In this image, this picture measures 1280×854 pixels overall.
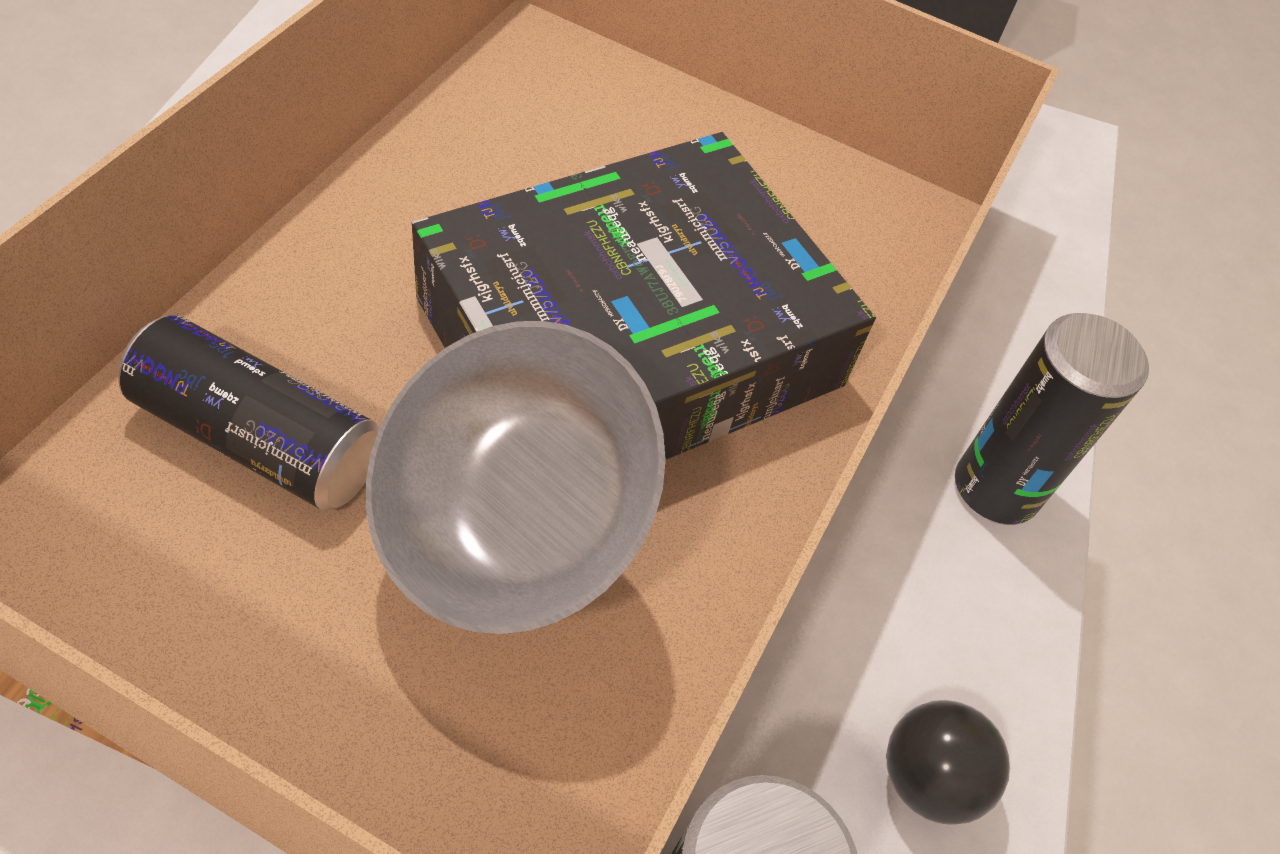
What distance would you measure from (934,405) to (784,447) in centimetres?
10.8

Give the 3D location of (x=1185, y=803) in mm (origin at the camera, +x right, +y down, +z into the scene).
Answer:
(597, 412, 1205)

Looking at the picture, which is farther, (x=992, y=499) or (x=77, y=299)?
(x=992, y=499)

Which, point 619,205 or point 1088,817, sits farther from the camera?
point 1088,817

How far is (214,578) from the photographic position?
1.828 ft

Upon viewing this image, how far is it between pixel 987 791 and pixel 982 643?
0.362 ft

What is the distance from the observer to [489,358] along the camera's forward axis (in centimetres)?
53.7

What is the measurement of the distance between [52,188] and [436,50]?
0.97 m

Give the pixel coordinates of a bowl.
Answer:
(515,477)

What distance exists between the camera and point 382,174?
73.4 centimetres

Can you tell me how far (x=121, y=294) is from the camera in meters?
0.60

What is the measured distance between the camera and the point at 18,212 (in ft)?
4.83

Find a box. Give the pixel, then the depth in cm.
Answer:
[657,283], 61.9 cm

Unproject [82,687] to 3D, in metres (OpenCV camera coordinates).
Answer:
(-0.221, 0.103, 0.437)

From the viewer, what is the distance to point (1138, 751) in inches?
48.54

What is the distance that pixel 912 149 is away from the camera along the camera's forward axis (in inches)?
30.93

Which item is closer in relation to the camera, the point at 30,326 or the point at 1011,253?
the point at 30,326

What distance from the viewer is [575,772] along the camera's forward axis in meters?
0.52

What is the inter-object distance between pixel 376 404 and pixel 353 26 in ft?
0.80
